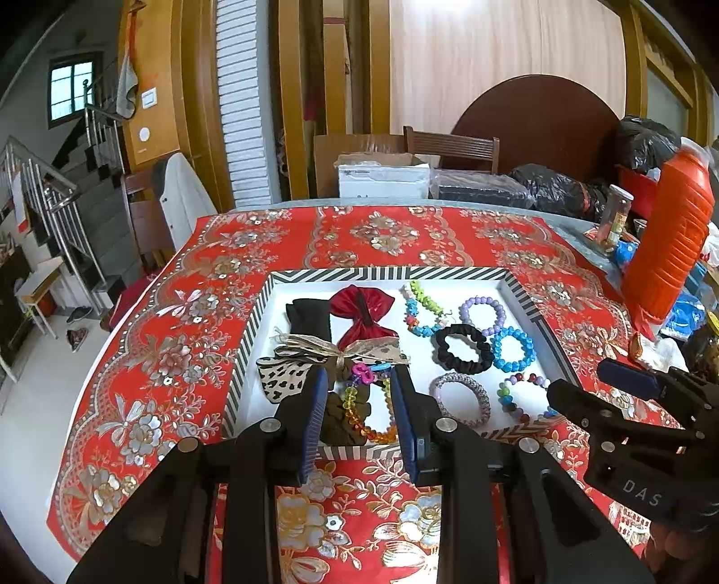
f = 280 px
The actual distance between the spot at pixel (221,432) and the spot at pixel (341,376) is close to 5 in.
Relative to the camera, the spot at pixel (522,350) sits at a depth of 11 in.
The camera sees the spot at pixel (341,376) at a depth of 9 in.
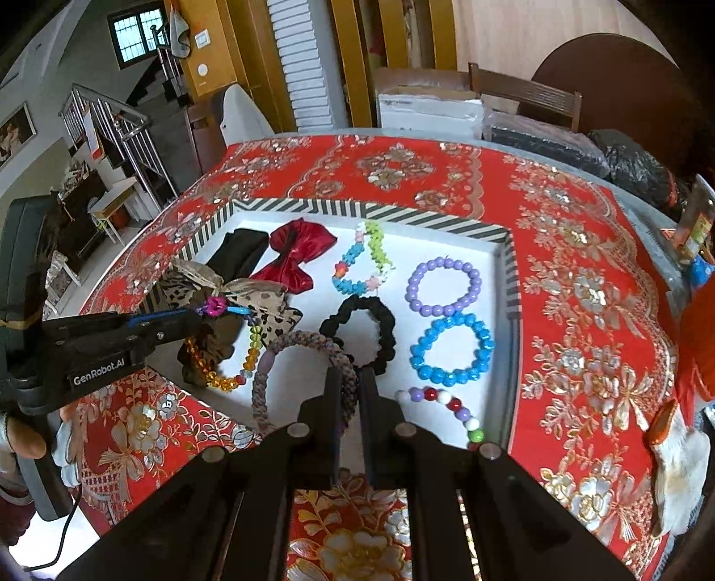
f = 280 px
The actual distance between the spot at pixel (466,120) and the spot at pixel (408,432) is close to 26 in.
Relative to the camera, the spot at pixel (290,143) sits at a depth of 20 in.
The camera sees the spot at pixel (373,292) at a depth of 9 in.
